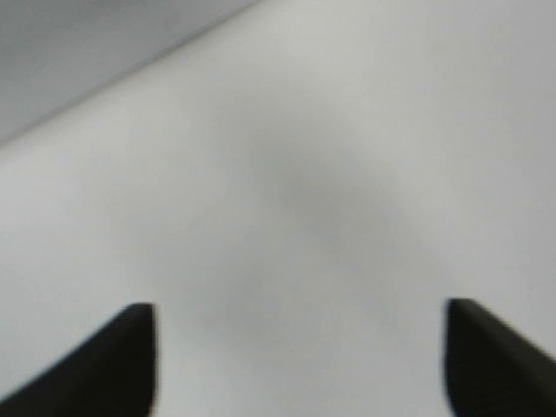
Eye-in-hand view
1. Find the depth of point (145,98). Answer in m. Format: JSON
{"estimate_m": 0.332}
2. Guess how far point (482,14) is from the lens. Answer in m. Format: JSON
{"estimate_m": 0.364}
3. Work out how far point (408,380) is from the camera's viewpoint. Answer in m. Format: JSON
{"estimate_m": 0.337}
4. Depth of point (8,253) from the viewer? Answer in m. Format: JSON
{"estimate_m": 0.320}
5. Is point (309,248) more distant from the camera than 0.2 m? Format: JSON
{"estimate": true}
6. please estimate depth for point (294,46)
Answer in m. Format: JSON
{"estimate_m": 0.342}
7. Can you tell how far point (137,337) is from the camera? Answer in m. Format: JSON
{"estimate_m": 0.106}
8. Point (309,248) is how far from point (408,380)? Answer in m. Format: JSON
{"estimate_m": 0.094}
